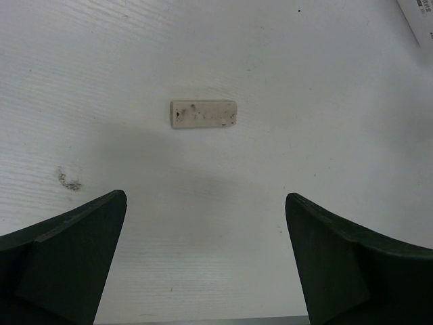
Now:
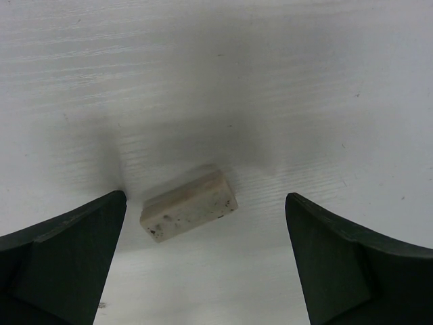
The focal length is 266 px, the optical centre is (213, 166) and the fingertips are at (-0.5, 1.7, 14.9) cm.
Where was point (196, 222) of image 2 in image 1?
[208, 121]
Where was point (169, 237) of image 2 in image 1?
[185, 126]
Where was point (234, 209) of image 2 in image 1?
[233, 123]
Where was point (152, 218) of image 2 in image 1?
[183, 102]
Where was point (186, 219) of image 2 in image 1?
[203, 115]
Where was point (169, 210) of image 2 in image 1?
[196, 102]
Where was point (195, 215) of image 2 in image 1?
[210, 114]
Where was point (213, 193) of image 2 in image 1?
[227, 104]
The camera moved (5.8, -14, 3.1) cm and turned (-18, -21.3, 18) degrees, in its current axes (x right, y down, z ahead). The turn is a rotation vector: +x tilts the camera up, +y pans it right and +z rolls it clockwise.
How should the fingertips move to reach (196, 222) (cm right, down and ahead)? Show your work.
In image 1: (208, 121)
Lens distortion: small
Corrected for the turn = (208, 121) rotated by (18, 21.3, -18) degrees = (284, 9)
Shift in y = 9 − 222 = -213 px
Pixels from centre = 9 − 166 = -157 px
Depth = (focal length × move down − pixels from centre × move ahead) / shift = (266 × (-14) − (-157) × 3.1) / (-213) = (-3724 − (-486.7)) / (-213) = -3237.3 / (-213) = 15.2 cm
Right of the camera = (x − centre x) × depth / focal length = (196 − 213) × 15.2 / 266 = -1.0 cm
Down from the camera = (y − centre y) × depth / focal length = (222 − 166) × 15.2 / 266 = 3.2 cm
From the fingertips = (right, down, depth) − fingertips = (-1.0, 3.2, 15.2) − (-0.5, 1.7, 14.9) = (-0.5, 1.5, 0.3) cm
Between the fingers? maybe
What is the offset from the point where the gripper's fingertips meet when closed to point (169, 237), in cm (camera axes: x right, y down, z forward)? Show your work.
In image 1: (185, 126)
Lens distortion: small
Corrected for the turn = (185, 126) rotated by (18, 21.3, -18) degrees = (260, 27)
Shift in y = 27 − 237 = -210 px
Pixels from centre = 27 − 166 = -139 px
Depth = (focal length × move down − pixels from centre × move ahead) / shift = (266 × (-14) − (-139) × 3.1) / (-210) = (-3724 − (-430.9)) / (-210) = -3293.1 / (-210) = 15.7 cm
Right of the camera = (x − centre x) × depth / focal length = (169 − 213) × 15.7 / 266 = -2.6 cm
Down from the camera = (y − centre y) × depth / focal length = (237 − 166) × 15.7 / 266 = 4.2 cm
From the fingertips = (right, down, depth) − fingertips = (-2.6, 4.2, 15.7) − (-0.5, 1.7, 14.9) = (-2.1, 2.5, 0.8) cm
Between the fingers? no
